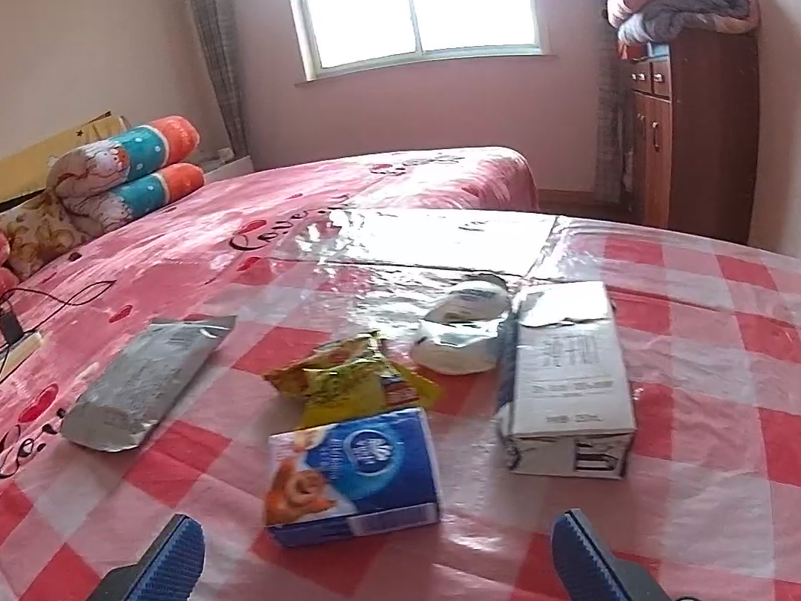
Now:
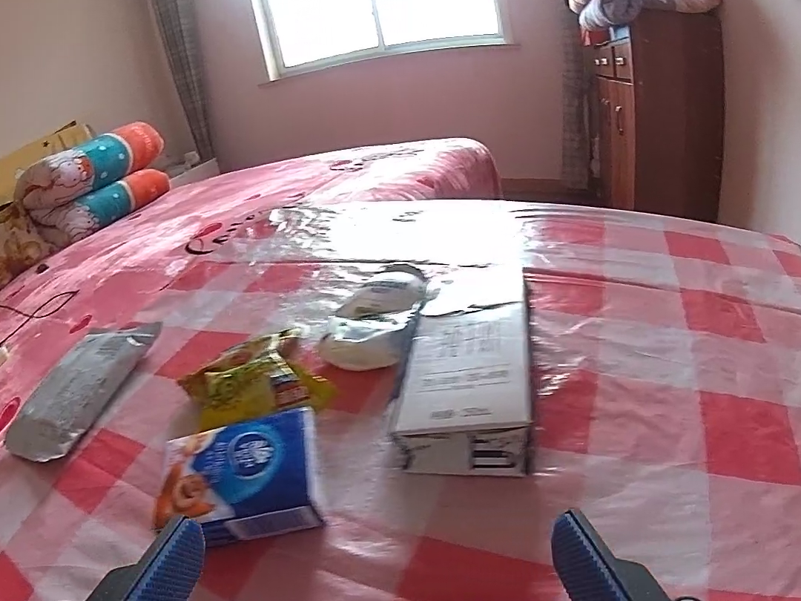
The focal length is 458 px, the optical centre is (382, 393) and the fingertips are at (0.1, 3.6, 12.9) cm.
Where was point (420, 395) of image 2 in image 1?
[532, 401]
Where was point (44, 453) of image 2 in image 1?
[113, 443]
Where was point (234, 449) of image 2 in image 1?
[351, 446]
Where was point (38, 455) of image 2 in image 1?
[106, 444]
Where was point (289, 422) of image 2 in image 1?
[406, 421]
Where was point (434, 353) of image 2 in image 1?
[539, 362]
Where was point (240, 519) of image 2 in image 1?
[363, 515]
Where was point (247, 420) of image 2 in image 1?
[358, 417]
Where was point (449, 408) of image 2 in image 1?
[562, 414]
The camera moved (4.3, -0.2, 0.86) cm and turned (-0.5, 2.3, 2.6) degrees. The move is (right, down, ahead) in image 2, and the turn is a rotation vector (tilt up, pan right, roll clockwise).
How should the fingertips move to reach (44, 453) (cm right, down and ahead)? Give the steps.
In image 1: (113, 443)
Lens distortion: too large to triangulate
Depth by eye ≈ 24.4 cm
Right of the camera ≈ -22.7 cm
Down from the camera ≈ 4.0 cm
Offset = (right, down, depth) - fingertips = (-22.7, 4.0, 24.4) - (0.1, 3.6, 12.9) = (-22.8, 0.4, 11.5) cm
If I closed now, would that point be between the fingertips? no
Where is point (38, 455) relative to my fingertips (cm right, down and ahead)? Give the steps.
In image 1: (106, 444)
Lens distortion: too large to triangulate
Depth by eye ≈ 24.4 cm
Right of the camera ≈ -23.3 cm
Down from the camera ≈ 4.2 cm
Offset = (right, down, depth) - fingertips = (-23.3, 4.2, 24.4) - (0.1, 3.6, 12.9) = (-23.4, 0.6, 11.5) cm
If I closed now, would that point be between the fingertips? no
